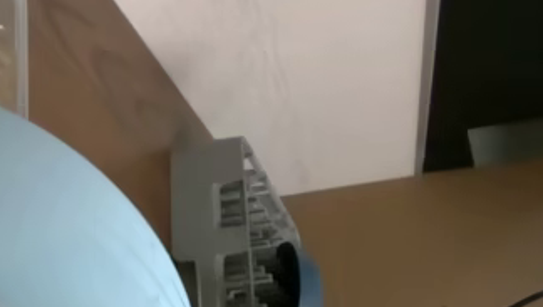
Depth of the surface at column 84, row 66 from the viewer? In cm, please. 52.5 cm
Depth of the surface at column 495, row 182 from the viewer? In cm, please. 121.6 cm
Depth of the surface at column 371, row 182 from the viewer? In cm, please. 122.5 cm
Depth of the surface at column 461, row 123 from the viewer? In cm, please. 109.3 cm
